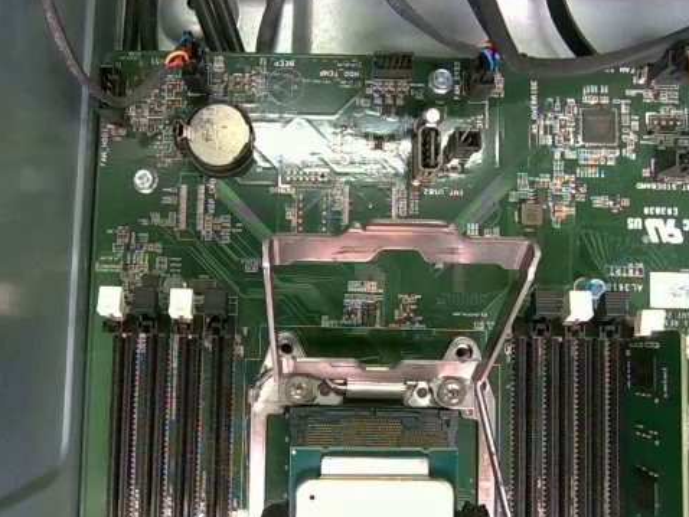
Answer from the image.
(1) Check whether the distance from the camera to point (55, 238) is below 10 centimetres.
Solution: No
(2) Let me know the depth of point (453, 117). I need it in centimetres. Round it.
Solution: 19 centimetres
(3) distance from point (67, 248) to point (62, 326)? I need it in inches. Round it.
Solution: 1 inch
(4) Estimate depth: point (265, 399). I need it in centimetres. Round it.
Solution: 17 centimetres
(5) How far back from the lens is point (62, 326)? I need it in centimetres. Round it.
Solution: 16 centimetres
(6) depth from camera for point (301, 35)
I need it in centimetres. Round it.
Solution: 21 centimetres
